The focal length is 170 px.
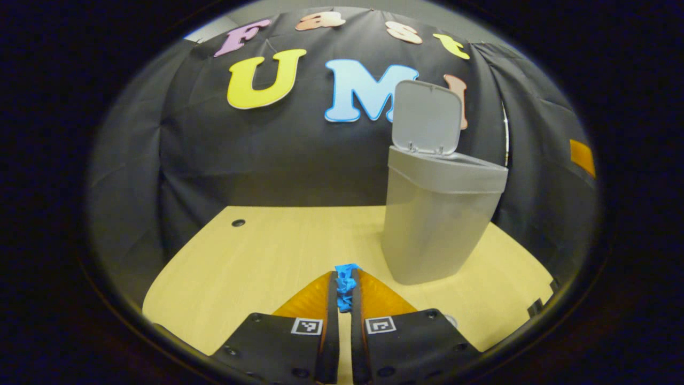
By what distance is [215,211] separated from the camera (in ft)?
2.31

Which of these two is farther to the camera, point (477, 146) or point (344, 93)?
point (477, 146)

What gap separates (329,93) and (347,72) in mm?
126

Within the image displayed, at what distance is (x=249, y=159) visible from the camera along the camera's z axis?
0.62 meters

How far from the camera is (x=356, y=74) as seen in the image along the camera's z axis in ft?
1.65

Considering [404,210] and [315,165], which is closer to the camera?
[404,210]

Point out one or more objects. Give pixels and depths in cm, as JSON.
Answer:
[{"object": "blue paper", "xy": [344, 286], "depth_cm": 10.5}]

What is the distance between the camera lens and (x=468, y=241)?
269 millimetres

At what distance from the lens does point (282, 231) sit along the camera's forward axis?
54.0 cm

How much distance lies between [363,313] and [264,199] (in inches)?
28.47

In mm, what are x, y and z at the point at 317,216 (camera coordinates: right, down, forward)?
(-84, 81, 641)

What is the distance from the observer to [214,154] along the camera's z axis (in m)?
0.58

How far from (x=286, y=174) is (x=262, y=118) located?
0.28m

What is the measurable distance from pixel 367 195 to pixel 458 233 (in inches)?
19.72

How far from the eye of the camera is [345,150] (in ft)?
2.11

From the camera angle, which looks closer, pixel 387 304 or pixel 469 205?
pixel 387 304

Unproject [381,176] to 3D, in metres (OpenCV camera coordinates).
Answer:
(0.174, -0.102, 0.701)

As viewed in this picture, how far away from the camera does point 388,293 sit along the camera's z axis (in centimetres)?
9.1
